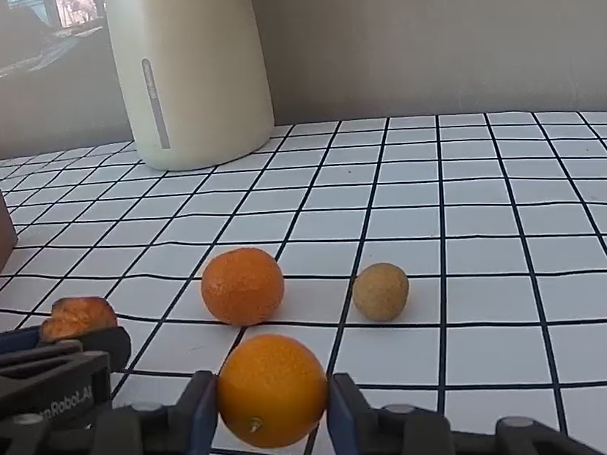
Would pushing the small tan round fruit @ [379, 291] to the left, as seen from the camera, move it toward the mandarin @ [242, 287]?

yes

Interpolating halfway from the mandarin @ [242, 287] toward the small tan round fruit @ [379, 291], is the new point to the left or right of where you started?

right

